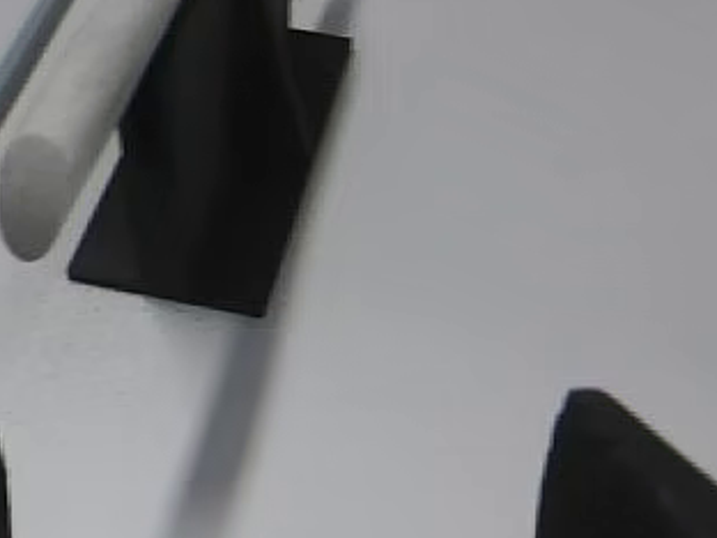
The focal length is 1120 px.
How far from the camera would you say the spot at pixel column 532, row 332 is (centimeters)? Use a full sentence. The z-distance from the camera to the spot at pixel column 532, row 332 is 41.7cm.
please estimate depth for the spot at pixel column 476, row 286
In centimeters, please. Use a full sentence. The distance from the camera to the spot at pixel column 476, row 286 is 42.7cm.
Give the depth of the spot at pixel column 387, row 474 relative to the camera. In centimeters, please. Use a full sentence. Looking through the camera, the spot at pixel column 387, row 474 is about 37.8cm away.
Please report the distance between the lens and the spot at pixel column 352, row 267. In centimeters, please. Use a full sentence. From where the picture was taken, the spot at pixel column 352, row 267 is about 42.9cm away.
